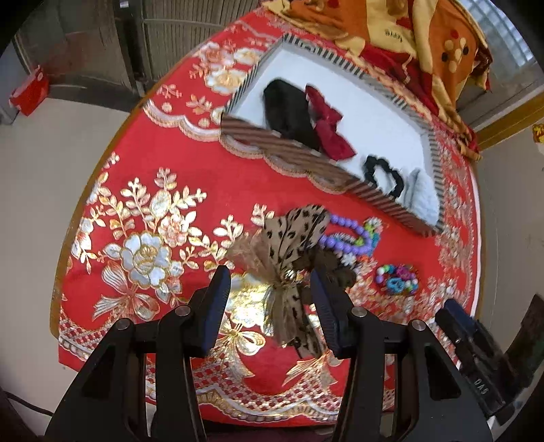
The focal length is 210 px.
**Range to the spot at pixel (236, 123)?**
Maybe 18.4 centimeters.

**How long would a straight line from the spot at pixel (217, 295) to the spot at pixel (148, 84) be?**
That's roughly 141.5 centimeters.

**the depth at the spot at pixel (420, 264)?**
Estimated at 25.3 centimeters.

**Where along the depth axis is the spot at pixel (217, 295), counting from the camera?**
Around 9.4 centimeters.

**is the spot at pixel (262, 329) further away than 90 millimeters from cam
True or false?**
True.

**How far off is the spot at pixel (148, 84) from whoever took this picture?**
It's 92.8 centimeters away.

